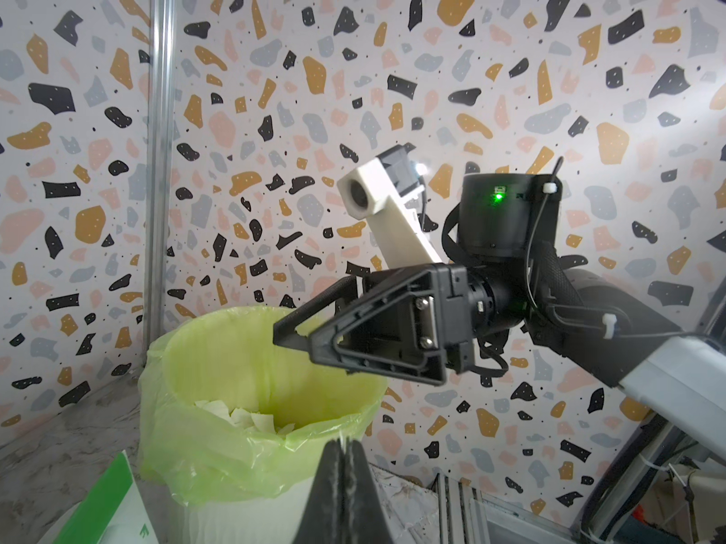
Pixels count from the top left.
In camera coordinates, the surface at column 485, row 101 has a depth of 530 mm.
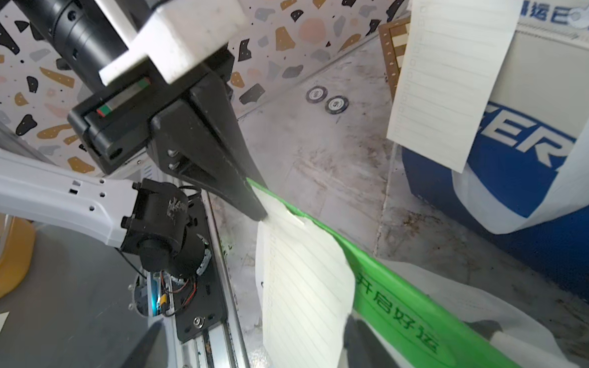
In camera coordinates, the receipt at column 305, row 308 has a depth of 192 mm.
